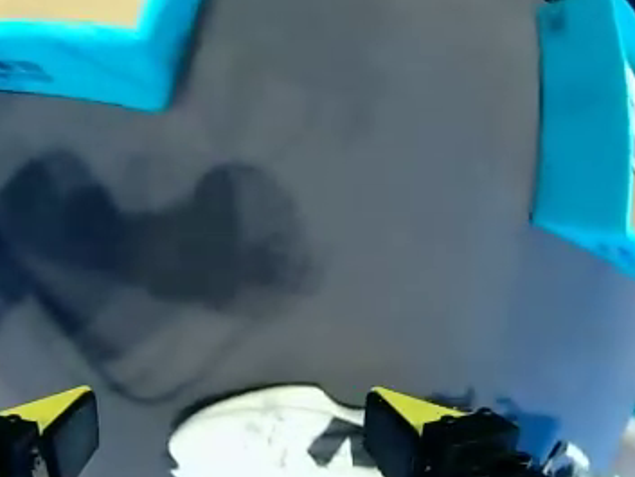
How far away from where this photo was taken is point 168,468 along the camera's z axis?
30.8 cm

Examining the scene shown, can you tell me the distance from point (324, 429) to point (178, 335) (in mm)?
150

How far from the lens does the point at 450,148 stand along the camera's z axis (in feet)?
1.19

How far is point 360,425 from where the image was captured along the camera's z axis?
0.32 metres

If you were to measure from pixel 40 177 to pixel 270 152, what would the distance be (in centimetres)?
19.9

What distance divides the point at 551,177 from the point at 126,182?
443 millimetres

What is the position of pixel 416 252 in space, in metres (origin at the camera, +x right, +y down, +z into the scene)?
(0.096, 0.013, 0.360)

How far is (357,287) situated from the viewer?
0.34 m

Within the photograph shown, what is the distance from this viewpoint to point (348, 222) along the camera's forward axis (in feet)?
1.10

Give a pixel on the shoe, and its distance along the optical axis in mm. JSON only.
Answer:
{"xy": [283, 459], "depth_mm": 269}

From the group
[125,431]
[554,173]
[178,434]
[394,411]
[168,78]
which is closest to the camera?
[394,411]

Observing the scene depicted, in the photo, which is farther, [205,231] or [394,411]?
[205,231]

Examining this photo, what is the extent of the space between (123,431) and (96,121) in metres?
0.29

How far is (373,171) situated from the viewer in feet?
1.11

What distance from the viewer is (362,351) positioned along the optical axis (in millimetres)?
354

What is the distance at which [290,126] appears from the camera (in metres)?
0.31

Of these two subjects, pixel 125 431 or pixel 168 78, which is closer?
pixel 168 78

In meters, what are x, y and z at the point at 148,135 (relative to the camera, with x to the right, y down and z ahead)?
(-0.134, -0.085, 0.279)
